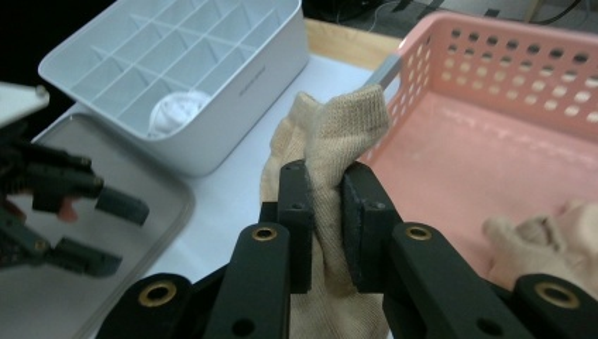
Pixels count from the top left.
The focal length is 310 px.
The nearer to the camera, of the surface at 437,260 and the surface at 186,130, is the surface at 437,260.
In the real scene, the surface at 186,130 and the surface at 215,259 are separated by 121 mm, point to point.
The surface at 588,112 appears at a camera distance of 244 mm.
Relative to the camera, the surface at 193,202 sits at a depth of 323 mm.
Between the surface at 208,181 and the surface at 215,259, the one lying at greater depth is the surface at 208,181.
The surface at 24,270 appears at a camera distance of 326 mm.
